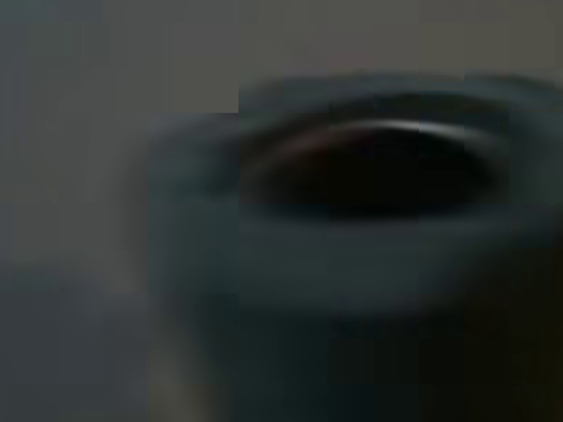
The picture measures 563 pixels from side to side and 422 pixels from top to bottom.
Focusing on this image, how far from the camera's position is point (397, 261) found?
0.177 m

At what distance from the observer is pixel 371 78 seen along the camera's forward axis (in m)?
0.186

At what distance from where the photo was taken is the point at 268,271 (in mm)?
181

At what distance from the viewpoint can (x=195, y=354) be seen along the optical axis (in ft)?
0.826

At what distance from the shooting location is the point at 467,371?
0.157 m

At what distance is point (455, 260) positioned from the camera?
17.7 cm
